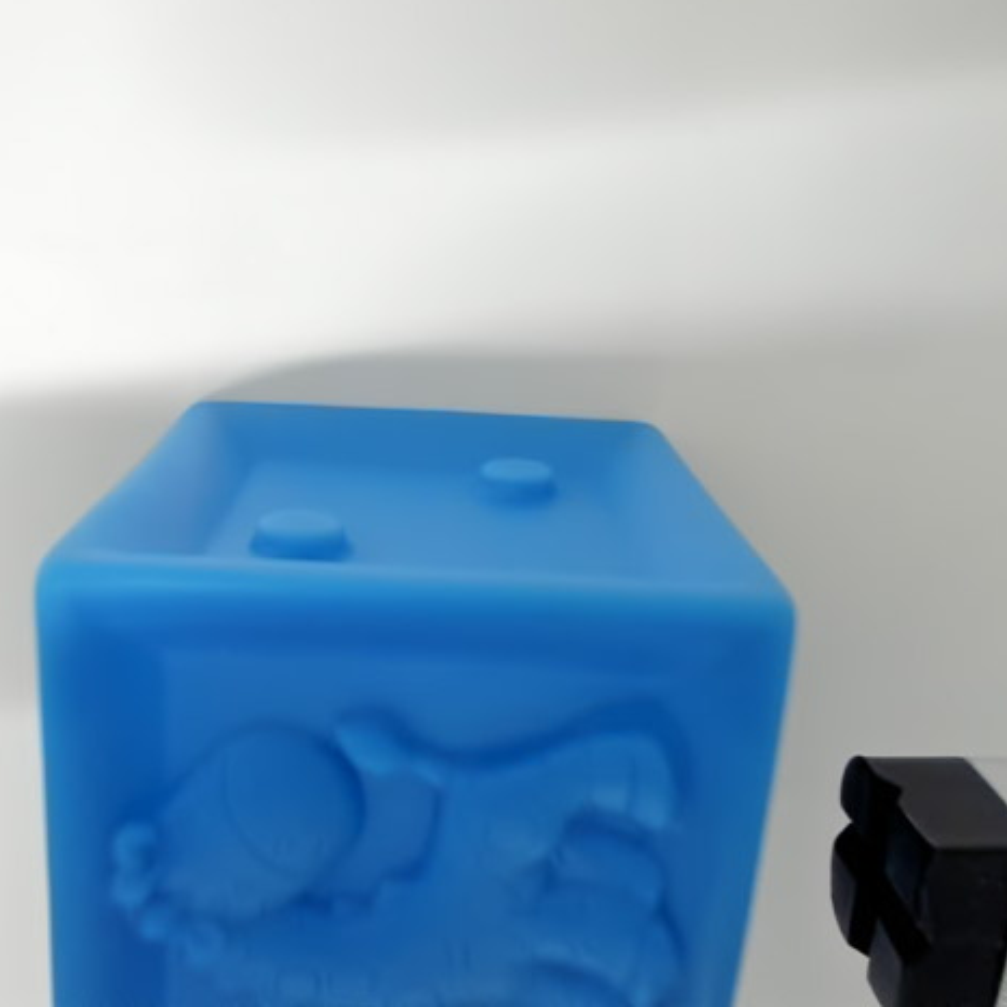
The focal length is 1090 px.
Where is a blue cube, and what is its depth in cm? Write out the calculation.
Location: (413, 692)
Edges: (44, 705), (781, 705)
Size in the image = 781 - 44 = 737 px
Real size ≈ 5.4 cm
Depth = focal length · real size / size in the image = 1090 · 5.4 / 737 = 8.0 cm
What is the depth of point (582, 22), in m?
0.113
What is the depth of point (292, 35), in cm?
11.3
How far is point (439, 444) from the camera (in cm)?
11.5
